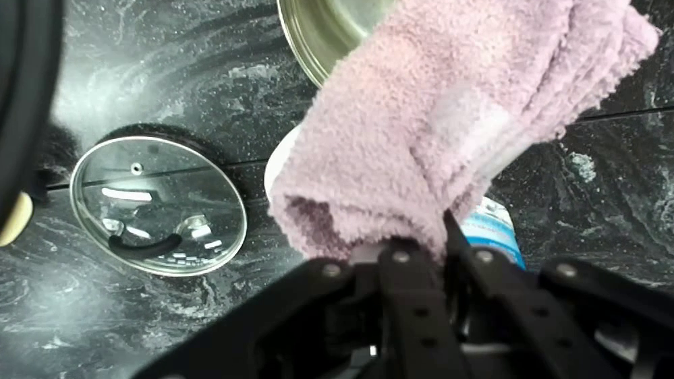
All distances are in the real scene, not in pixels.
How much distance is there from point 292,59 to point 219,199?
161 millimetres

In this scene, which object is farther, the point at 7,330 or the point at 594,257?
the point at 7,330

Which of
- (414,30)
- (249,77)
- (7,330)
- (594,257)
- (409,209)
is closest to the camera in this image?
(409,209)

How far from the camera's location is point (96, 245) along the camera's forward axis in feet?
1.691

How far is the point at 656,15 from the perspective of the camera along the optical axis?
0.360 meters

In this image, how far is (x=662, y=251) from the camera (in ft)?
1.606

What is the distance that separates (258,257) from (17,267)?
273mm

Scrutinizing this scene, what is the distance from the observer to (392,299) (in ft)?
0.337

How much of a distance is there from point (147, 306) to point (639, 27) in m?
0.554

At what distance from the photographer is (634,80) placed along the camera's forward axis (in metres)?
0.389

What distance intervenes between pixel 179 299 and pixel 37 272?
0.158 m

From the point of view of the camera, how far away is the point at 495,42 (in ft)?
0.511

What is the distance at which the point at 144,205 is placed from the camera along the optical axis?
48.1cm

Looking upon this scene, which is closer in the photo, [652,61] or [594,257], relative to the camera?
[652,61]

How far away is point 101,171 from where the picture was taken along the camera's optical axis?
0.459m

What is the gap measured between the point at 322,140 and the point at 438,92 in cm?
4.2

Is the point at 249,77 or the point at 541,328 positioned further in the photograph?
the point at 249,77

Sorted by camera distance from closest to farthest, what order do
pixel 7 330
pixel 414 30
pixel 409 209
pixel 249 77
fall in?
pixel 409 209
pixel 414 30
pixel 249 77
pixel 7 330

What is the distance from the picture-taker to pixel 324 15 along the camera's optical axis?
0.351 meters

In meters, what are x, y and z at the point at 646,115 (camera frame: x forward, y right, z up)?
(0.406, 0.249, 0.060)

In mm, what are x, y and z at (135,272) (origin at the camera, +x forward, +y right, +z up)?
(537, -220, -91)

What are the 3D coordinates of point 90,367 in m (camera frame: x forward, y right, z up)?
(0.647, -0.325, -0.235)

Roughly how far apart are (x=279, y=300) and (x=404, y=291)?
1.07 inches
